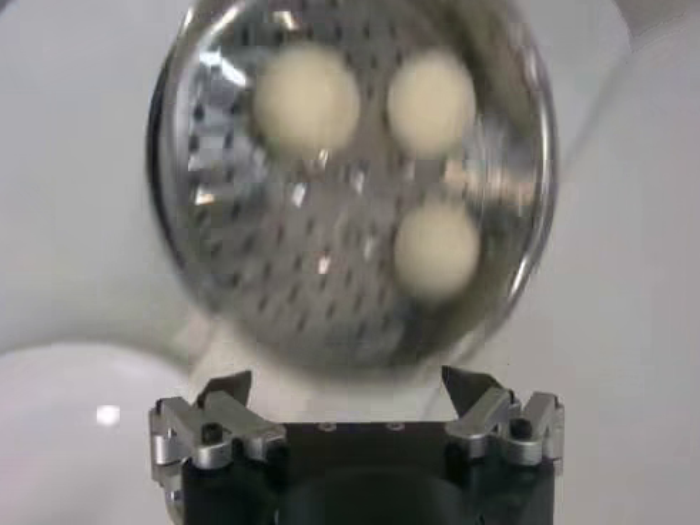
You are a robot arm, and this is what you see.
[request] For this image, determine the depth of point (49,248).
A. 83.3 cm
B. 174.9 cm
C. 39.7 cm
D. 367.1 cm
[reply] C. 39.7 cm
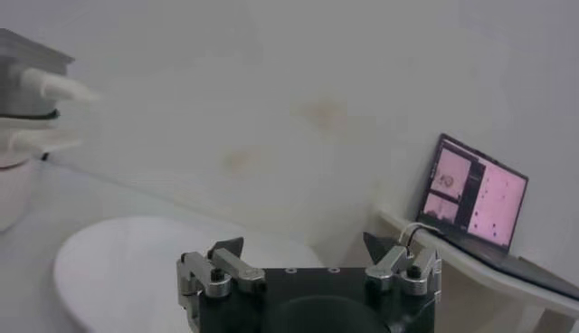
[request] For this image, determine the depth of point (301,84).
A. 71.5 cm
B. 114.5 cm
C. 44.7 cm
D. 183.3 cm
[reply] A. 71.5 cm
